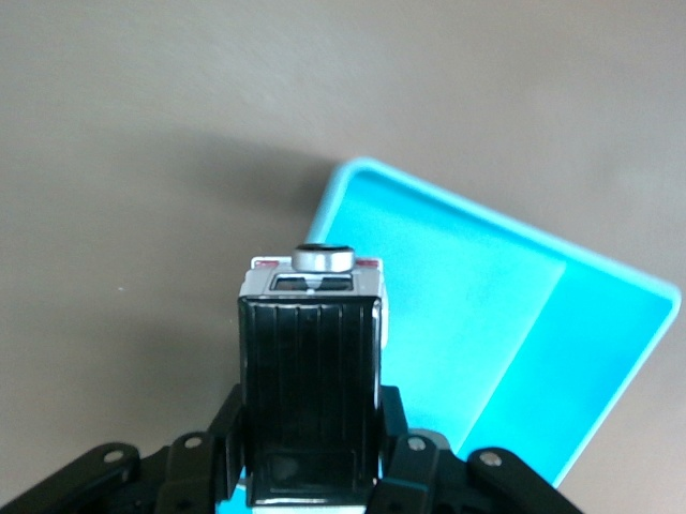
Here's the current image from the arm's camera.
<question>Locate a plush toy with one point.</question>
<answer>not found</answer>
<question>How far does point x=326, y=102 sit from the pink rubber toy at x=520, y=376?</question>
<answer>can't see any pink rubber toy</answer>
<question>At which pixel can you see the white jeep toy, and how far away, in centimetres?</question>
<answer>x=311, y=376, 13.7 centimetres</answer>
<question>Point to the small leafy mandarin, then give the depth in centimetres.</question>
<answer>no small leafy mandarin visible</answer>
